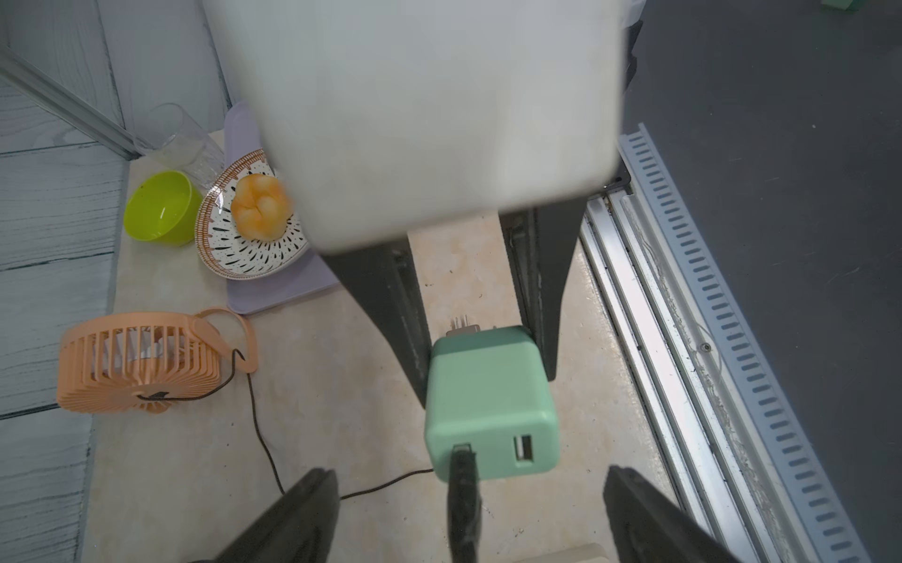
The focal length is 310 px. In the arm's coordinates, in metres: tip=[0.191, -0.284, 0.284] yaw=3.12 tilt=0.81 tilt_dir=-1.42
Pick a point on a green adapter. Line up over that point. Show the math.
Green adapter: at (490, 405)
Where the gripper would land: (461, 475)
Error right in the picture: about 0.011 m
Error up in the picture: about 0.019 m
Picture right, in the arm's axes = (cos(yaw), sin(yaw)) = (cos(3.12), sin(3.12)) = (-1.000, 0.022)
Picture up, in the arm's axes = (-sin(yaw), cos(yaw)) = (-0.022, -1.000)
Move = error right * picture right + error up * picture up = 0.011 * (-1.000, 0.022) + 0.019 * (-0.022, -1.000) = (-0.011, -0.019) m
Goal = tip + move = (0.191, -0.284) + (-0.011, -0.019) = (0.180, -0.303) m
Distance to move = sqrt((-0.011)^2 + (-0.019)^2) = 0.022 m
Already lined up (within 0.02 m)? 0.022 >= 0.02, so no
